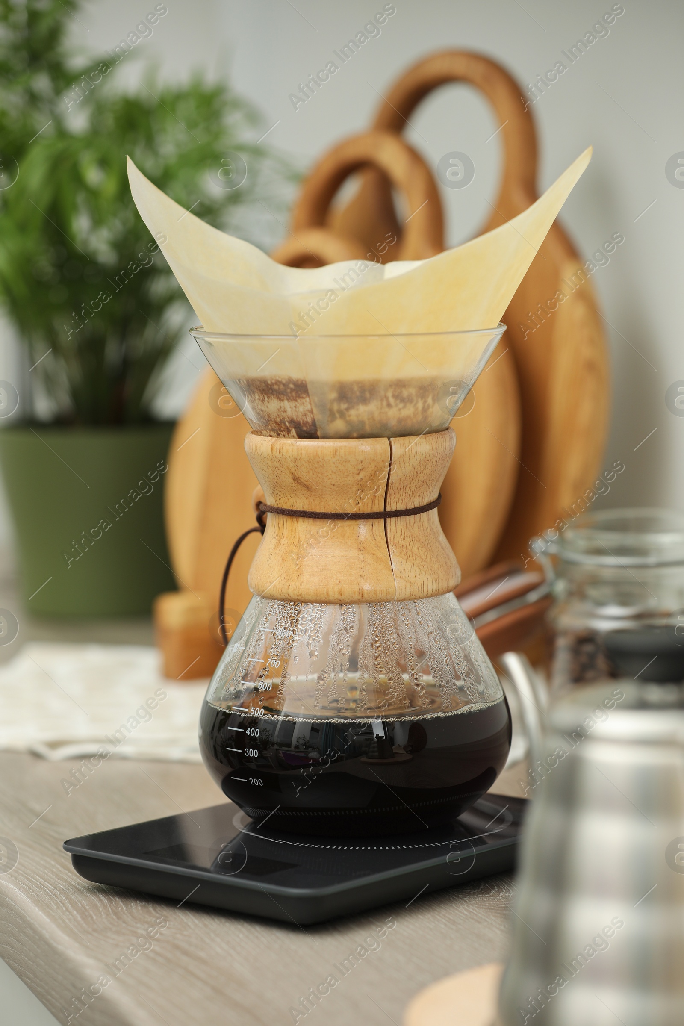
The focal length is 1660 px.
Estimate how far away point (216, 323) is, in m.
0.709
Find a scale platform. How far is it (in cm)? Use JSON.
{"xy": [297, 864], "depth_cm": 67.9}
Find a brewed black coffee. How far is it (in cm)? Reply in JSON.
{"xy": [354, 765], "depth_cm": 68.2}
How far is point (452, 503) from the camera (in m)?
1.069
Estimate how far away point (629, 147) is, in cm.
103.8
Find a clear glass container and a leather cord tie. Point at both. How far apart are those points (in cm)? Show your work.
Clear glass container: at (364, 661), depth ~ 69.7 cm
Leather cord tie: at (309, 516), depth ~ 70.3 cm
Difference across the image ~ 6.5 cm
Depth difference = 70.3 - 69.7 = 0.6 cm
Straight-line distance = sqrt(difference across the image**2 + depth difference**2) = sqrt(6.5**2 + 0.6**2) = 6.5 cm
